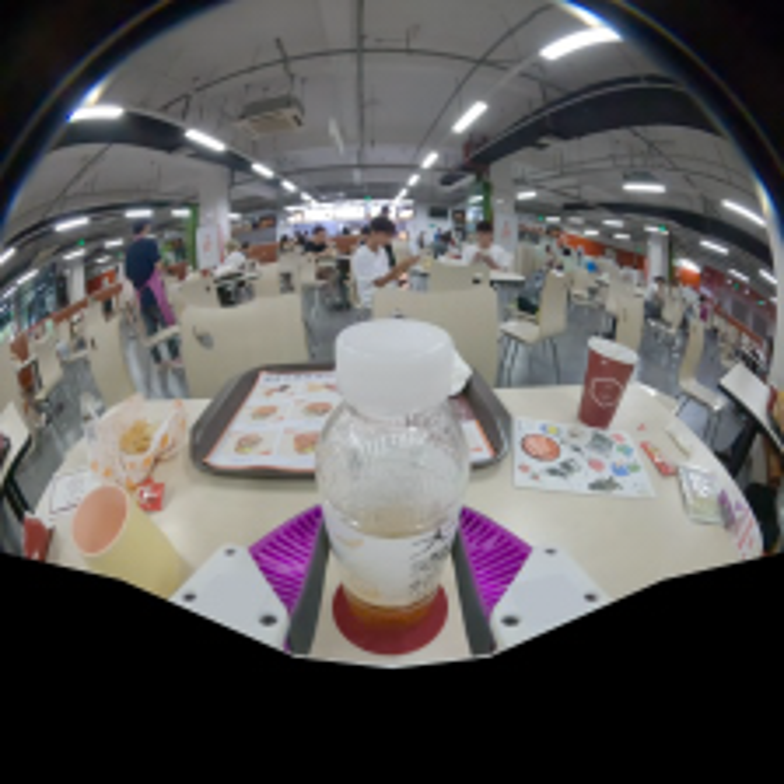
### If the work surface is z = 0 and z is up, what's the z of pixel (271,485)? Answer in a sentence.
It's 0.0 centimetres up.

